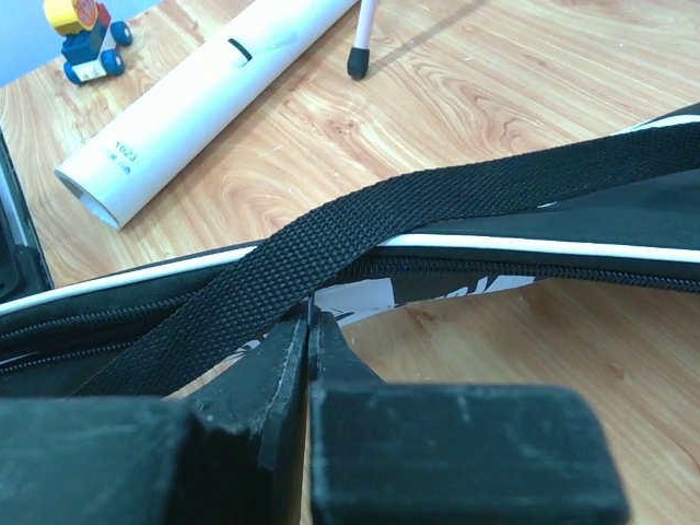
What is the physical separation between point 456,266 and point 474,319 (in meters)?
0.174

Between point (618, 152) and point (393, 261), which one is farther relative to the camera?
point (618, 152)

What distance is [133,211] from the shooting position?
14.79 inches

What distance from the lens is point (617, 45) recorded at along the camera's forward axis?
0.407 metres

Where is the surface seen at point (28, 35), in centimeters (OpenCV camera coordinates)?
(-42.2, -29.8, 59.1)

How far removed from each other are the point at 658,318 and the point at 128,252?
14.63 inches

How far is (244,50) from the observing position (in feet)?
1.342

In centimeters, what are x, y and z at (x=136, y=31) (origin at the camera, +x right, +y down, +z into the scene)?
(-27.8, -30.0, 59.1)

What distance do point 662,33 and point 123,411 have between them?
0.509 meters

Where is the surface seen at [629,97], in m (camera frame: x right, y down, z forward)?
(0.216, -0.128, 0.370)

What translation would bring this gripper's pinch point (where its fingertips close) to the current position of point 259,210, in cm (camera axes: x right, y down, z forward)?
(-6.0, -5.9, 22.5)

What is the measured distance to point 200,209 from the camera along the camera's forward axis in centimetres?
38.6

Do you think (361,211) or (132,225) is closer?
(361,211)

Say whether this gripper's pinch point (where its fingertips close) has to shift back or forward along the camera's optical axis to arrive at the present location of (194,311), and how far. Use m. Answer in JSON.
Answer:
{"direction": "back", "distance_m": 0.025}

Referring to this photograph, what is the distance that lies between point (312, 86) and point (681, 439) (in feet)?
1.282

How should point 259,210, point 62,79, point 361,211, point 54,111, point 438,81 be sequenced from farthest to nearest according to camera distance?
point 62,79 → point 54,111 → point 438,81 → point 259,210 → point 361,211

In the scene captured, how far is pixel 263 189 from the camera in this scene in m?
0.386

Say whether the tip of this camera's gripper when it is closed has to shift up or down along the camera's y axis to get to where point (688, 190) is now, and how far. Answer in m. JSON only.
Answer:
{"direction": "up", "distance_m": 0.041}

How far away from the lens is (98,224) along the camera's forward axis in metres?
0.398

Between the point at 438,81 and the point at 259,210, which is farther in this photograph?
the point at 438,81

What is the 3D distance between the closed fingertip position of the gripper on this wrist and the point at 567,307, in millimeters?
196

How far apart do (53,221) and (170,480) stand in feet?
1.502

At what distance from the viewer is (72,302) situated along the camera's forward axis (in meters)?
0.129

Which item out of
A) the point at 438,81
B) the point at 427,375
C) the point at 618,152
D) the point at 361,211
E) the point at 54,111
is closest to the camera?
the point at 361,211

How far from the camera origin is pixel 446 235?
0.401 feet

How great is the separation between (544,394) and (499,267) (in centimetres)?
9.1

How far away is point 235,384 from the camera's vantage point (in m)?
0.083
